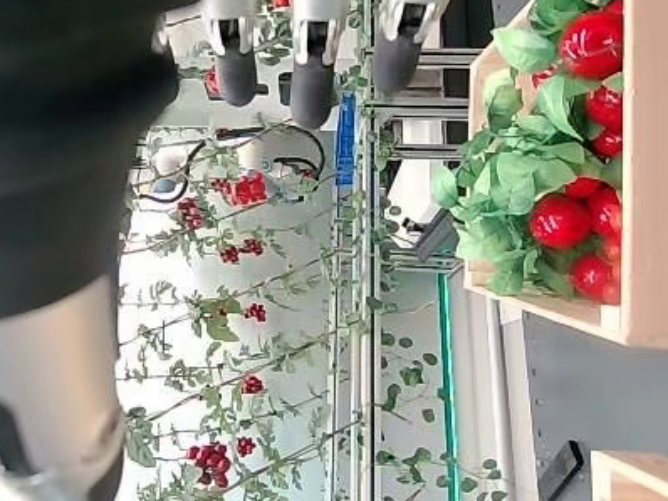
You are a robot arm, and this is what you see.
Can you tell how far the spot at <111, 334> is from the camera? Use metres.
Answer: 0.087 m
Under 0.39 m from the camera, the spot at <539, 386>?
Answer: nope
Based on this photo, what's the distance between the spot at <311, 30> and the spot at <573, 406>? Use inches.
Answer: 28.1 in
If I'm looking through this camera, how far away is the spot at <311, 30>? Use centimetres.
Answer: 16.2 cm
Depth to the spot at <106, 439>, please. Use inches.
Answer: 3.6 in
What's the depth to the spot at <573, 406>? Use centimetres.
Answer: 75.2 cm
